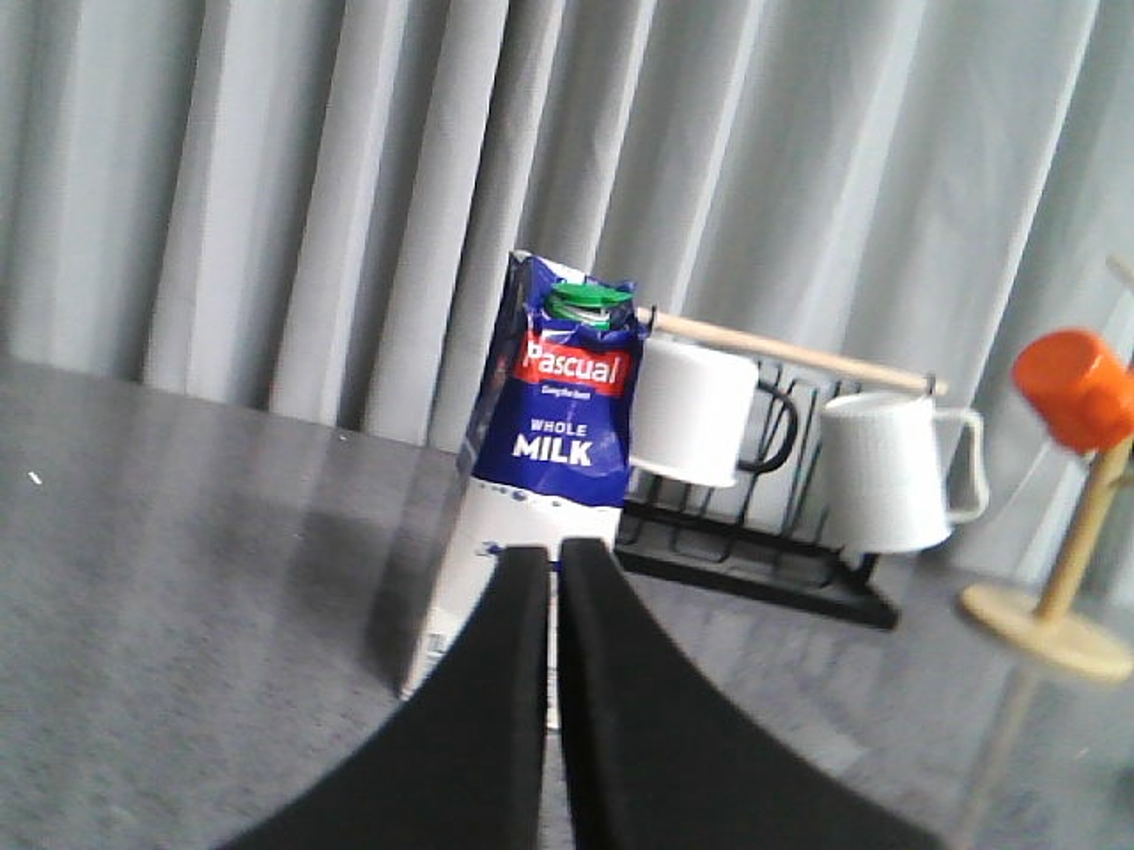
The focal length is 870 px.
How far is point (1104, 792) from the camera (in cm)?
47.2
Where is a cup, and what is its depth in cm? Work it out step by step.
Location: (879, 434)
Edges: (898, 393), (910, 549)
Apparent span = √((910 - 898)² + (549 - 393)²) = 156 px
Actual span ≈ 10.8 cm
Depth = focal length · actual span / apparent span = 870 · 10.8 / 156 = 60.2 cm
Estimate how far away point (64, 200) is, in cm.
68.9
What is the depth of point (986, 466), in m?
0.872
